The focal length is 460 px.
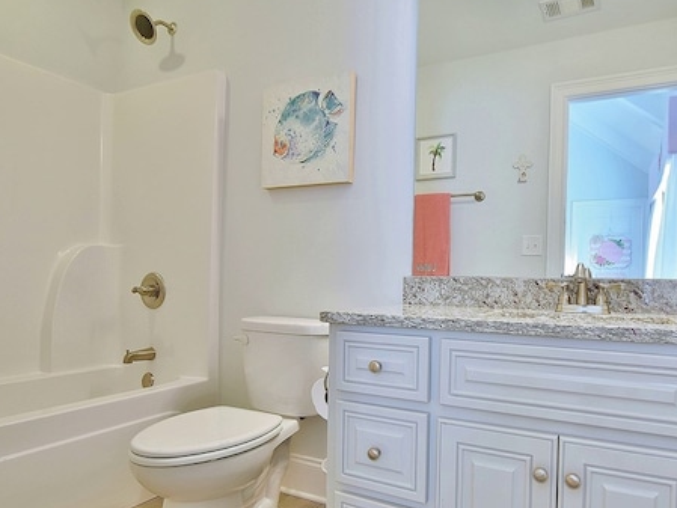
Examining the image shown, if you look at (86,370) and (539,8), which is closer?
(539,8)

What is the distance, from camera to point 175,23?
2506 millimetres

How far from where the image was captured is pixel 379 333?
1.16 m

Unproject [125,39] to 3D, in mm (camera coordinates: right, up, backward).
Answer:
(-1154, 1177, -2753)

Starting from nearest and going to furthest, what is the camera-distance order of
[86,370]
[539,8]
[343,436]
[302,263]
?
1. [343,436]
2. [539,8]
3. [302,263]
4. [86,370]

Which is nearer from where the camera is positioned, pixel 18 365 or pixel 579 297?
pixel 579 297

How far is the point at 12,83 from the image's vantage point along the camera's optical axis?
2.29 m

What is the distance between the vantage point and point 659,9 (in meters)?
1.31

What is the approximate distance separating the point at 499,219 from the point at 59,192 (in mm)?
2144

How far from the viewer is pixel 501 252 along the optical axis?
152cm

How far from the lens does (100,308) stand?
2471mm

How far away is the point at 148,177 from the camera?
8.08ft

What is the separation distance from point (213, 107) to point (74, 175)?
0.86 metres

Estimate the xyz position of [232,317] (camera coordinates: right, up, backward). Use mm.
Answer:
(-481, -301, -2194)

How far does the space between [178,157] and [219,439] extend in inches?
56.6

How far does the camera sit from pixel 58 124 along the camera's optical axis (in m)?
2.45

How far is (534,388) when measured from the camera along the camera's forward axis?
3.07 ft

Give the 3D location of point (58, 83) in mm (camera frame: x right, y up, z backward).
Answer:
(-1345, 822, -2452)

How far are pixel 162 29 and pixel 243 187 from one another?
104 centimetres

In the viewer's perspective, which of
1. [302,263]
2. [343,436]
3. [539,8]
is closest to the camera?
[343,436]

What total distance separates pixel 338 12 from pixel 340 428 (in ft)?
5.36

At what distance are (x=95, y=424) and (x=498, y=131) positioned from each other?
1809 millimetres
